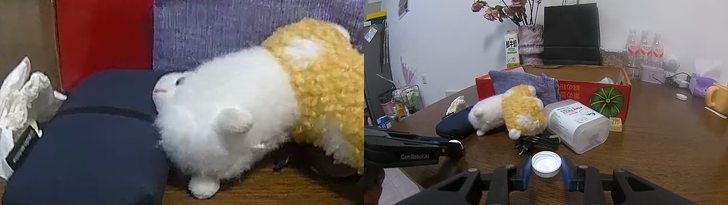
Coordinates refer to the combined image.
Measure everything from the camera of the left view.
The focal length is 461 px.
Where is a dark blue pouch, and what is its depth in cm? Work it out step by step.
Location: (89, 156)
Endpoints: (22, 157), (168, 160)
Span in the image = sqrt((168 - 22)^2 + (160 - 157)^2) = 146 px
Actual span ≈ 6.8 cm
Distance from the camera = focal length * actual span / span in the image = 461 * 6.8 / 146 = 21.5 cm
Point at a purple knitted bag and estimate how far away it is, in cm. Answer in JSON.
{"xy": [254, 21], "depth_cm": 25.6}
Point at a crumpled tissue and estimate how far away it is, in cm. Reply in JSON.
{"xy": [21, 101], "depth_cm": 22.8}
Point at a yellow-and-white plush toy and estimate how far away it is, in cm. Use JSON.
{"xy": [297, 101], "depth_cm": 21.6}
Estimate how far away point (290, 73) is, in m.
0.216
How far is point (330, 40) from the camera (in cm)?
22.5
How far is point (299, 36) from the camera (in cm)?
22.5
